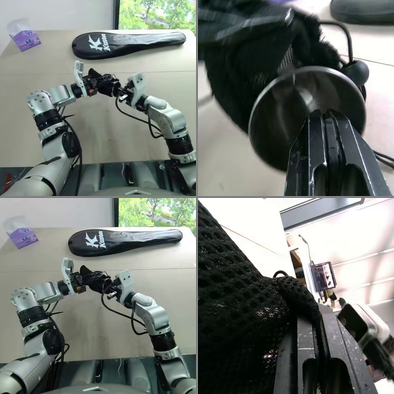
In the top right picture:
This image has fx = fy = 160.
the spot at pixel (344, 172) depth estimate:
2.2 in
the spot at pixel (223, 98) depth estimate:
3.6 in
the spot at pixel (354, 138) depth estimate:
2.5 in
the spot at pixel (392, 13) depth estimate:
9.8 in
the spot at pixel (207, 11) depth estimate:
3.1 in
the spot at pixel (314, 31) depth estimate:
3.8 in
